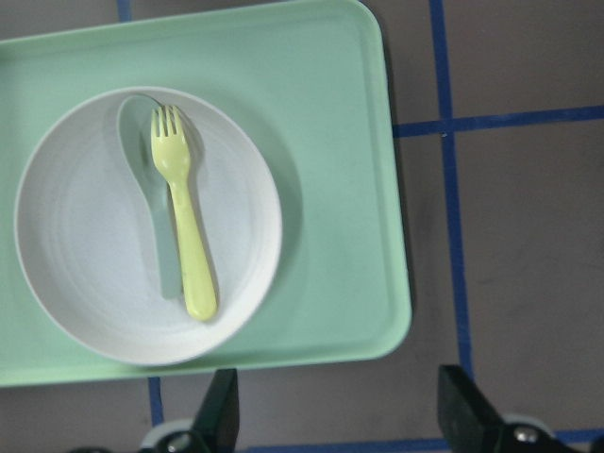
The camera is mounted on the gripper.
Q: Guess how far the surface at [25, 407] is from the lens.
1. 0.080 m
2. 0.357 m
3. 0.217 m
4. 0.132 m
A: 2.
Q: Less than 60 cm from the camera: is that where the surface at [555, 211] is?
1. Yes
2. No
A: 1.
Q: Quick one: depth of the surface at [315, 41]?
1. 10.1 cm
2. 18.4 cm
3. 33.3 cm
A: 3.
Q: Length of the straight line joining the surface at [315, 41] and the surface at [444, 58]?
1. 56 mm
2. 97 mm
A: 2.
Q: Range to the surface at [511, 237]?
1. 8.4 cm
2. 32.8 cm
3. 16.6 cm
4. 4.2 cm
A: 2.
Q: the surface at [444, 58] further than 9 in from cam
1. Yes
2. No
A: 1.
